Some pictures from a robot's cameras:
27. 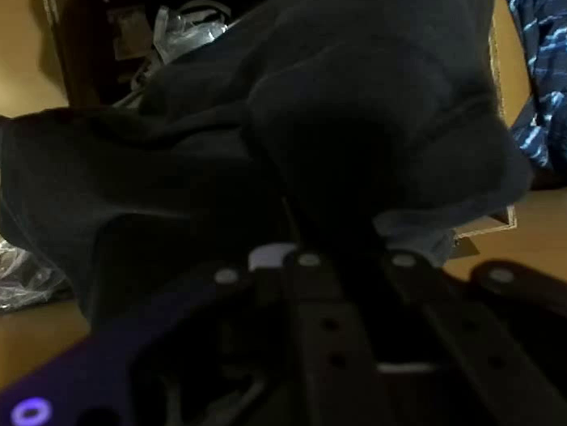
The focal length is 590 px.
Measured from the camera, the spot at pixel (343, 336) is 3.9 inches away.
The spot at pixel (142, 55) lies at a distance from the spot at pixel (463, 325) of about 27.2 inches.
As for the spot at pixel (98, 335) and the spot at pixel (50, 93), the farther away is the spot at pixel (50, 93).
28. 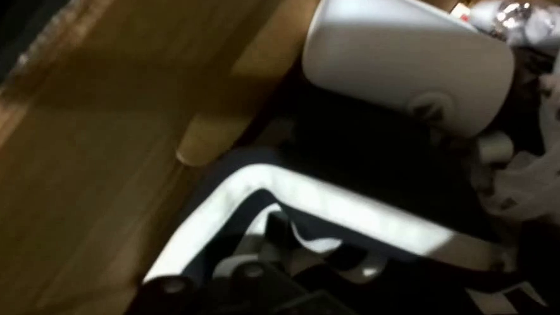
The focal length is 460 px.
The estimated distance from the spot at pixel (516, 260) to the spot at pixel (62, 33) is 5.8 inches.
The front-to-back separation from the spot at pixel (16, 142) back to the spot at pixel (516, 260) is 2.3 inches.
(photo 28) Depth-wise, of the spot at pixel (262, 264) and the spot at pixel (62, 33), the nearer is the spot at pixel (62, 33).
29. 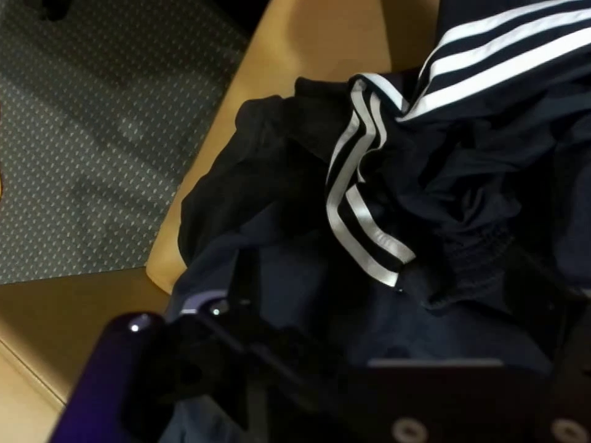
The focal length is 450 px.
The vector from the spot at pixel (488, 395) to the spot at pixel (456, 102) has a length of 9.4 inches.
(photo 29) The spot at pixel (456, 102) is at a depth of 11.4 inches.
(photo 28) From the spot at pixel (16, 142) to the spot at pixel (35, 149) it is 0.2 inches.
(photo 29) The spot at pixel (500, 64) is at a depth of 11.1 inches.
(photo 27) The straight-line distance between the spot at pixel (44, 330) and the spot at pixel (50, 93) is 11.7 inches.
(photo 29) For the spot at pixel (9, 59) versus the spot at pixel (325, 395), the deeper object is the spot at pixel (9, 59).
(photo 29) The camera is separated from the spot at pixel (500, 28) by 11.3 inches.
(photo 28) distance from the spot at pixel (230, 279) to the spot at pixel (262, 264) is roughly 0.4 inches
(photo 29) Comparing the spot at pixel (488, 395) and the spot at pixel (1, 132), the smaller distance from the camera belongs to the spot at pixel (488, 395).
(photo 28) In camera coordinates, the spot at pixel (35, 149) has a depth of 3.9 inches.
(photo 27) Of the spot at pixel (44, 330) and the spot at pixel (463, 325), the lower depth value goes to the spot at pixel (463, 325).
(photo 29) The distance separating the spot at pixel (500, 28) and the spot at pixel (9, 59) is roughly 58.4 inches.
